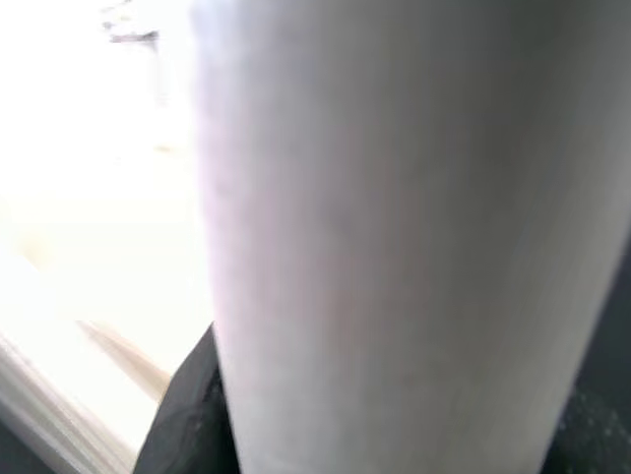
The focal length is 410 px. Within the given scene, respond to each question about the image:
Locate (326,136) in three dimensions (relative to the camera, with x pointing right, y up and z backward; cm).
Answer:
(0.1, 1.0, -4.2)

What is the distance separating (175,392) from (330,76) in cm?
5.3

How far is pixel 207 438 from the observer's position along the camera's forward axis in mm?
61

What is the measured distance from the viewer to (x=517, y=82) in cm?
4.0

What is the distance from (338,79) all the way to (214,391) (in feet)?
0.16

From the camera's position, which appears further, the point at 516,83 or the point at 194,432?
the point at 194,432

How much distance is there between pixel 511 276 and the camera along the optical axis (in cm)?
4.9

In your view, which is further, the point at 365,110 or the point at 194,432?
the point at 194,432

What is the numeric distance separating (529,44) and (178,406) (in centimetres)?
6.5

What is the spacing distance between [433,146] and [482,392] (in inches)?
1.39

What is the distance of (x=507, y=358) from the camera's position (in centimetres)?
5.5

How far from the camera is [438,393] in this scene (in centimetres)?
5.5

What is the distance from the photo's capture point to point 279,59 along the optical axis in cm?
4.0

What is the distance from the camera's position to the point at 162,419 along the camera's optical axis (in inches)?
2.49

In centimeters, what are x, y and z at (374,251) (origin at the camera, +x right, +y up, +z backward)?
(0.7, -0.2, -4.6)

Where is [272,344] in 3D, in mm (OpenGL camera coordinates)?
(-6, -14, -55)

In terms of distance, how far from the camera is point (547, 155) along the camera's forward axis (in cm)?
4.4

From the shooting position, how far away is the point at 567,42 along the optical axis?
39 mm

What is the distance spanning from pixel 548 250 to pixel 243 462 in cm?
5.2
